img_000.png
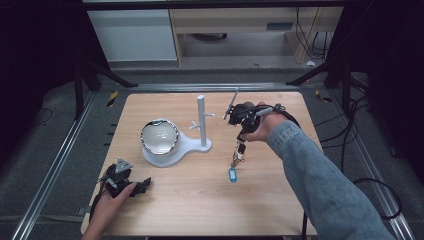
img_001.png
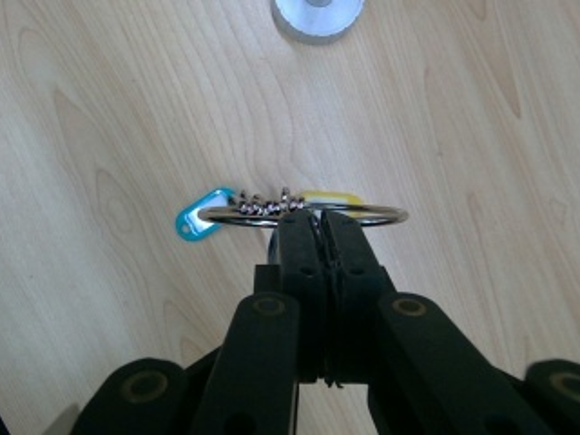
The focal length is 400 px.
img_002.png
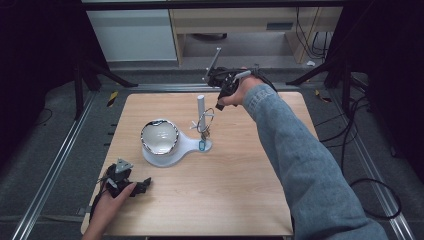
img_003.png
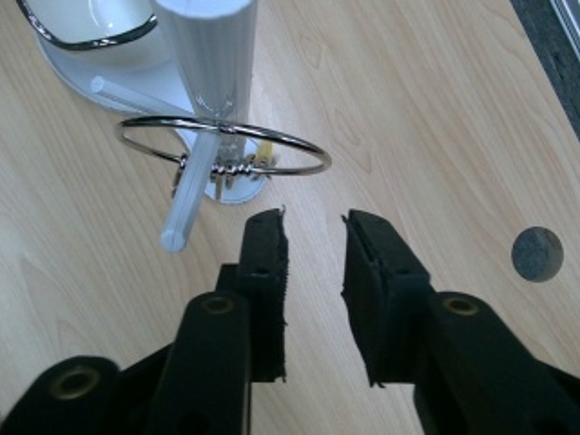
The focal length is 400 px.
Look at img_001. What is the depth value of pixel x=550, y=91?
About 27.8 cm
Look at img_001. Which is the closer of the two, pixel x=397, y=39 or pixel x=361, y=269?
Pixel x=361, y=269
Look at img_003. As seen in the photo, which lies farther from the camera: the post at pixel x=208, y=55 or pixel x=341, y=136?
Pixel x=341, y=136
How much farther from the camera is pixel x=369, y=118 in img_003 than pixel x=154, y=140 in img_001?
8.3 cm
